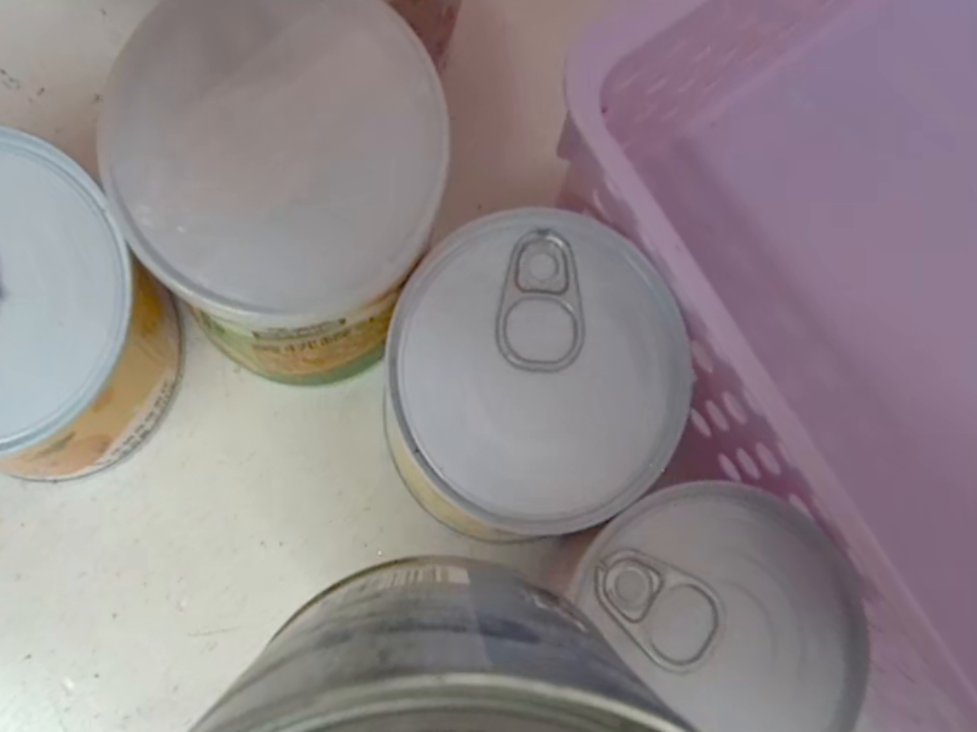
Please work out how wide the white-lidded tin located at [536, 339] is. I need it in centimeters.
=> Roughly 7.5 centimeters
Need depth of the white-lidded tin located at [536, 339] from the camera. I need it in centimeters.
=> Roughly 23.5 centimeters
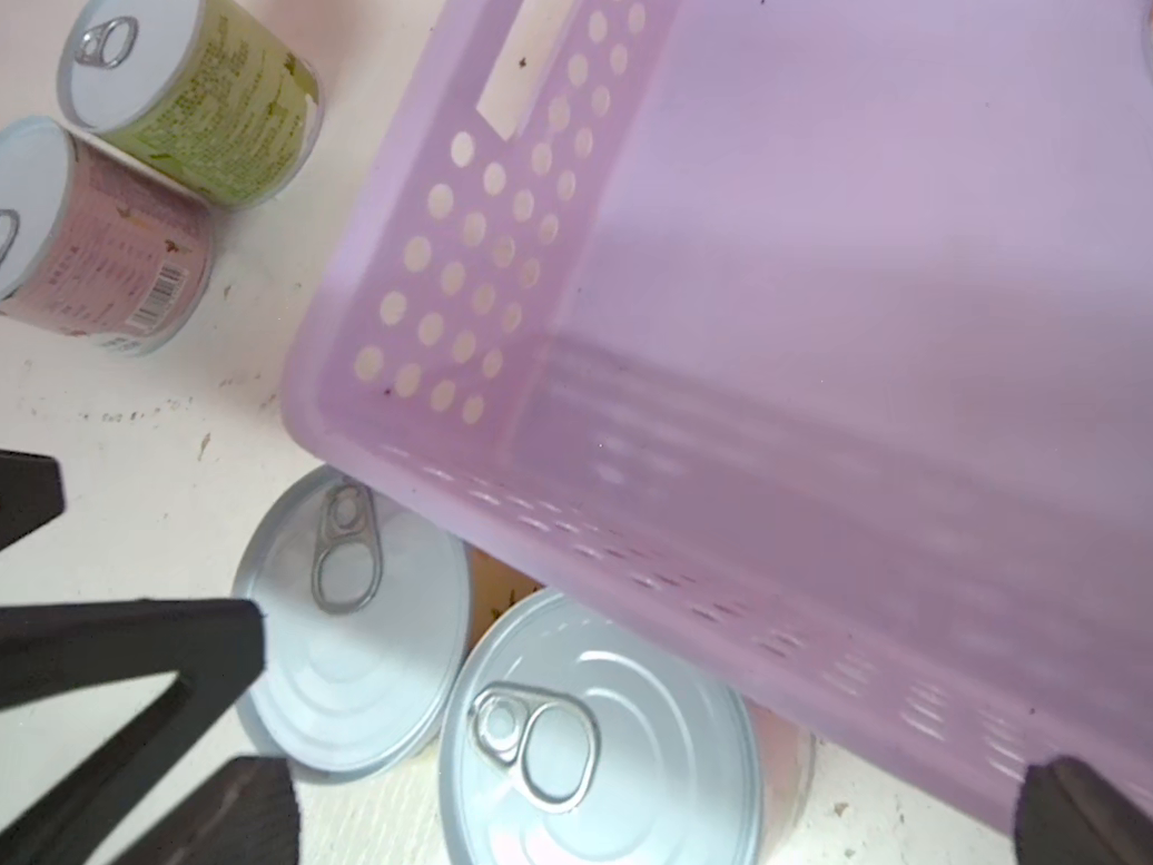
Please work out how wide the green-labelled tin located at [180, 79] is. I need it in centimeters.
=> Roughly 7.0 centimeters
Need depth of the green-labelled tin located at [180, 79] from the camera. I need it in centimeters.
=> Roughly 28.2 centimeters
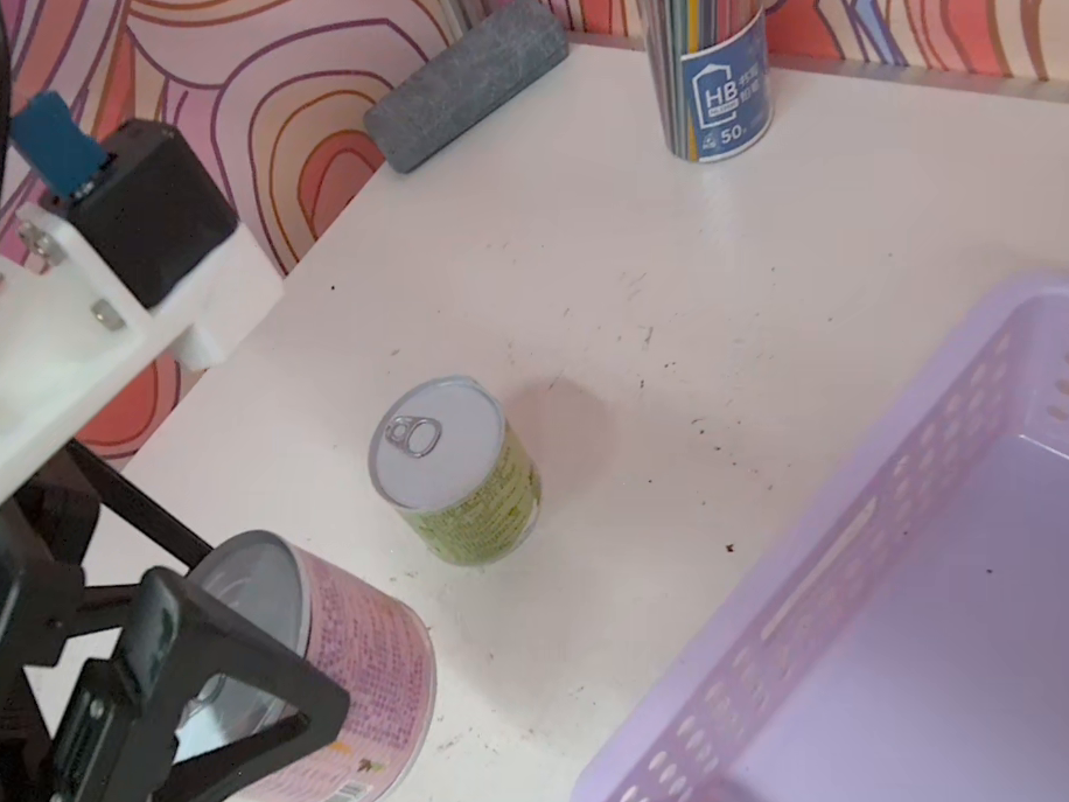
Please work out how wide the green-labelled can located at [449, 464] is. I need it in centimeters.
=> Roughly 6.6 centimeters
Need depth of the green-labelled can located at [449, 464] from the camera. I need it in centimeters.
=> Roughly 39.0 centimeters
